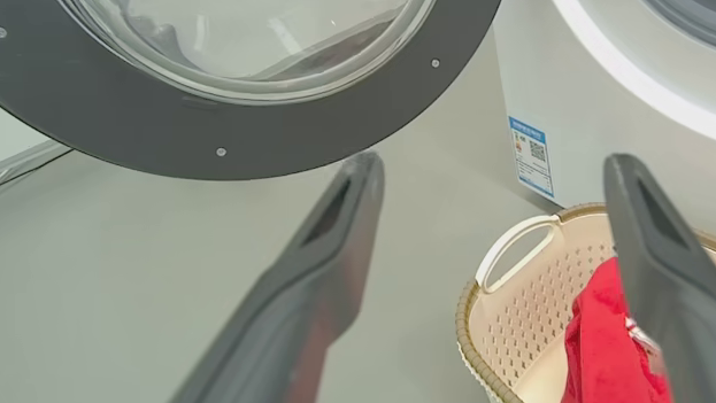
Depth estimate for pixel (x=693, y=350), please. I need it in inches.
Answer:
Pixel (x=693, y=350) sits about 2.9 inches away.
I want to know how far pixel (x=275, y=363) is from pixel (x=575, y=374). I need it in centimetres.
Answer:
Roughly 46.1 centimetres.
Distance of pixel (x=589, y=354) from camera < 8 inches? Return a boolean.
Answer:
False
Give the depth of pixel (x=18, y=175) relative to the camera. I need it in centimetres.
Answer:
The camera is 118.2 centimetres from pixel (x=18, y=175).
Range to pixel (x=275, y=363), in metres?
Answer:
Approximately 0.076 metres.
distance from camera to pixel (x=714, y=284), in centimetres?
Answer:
Pixel (x=714, y=284) sits about 8.1 centimetres away.
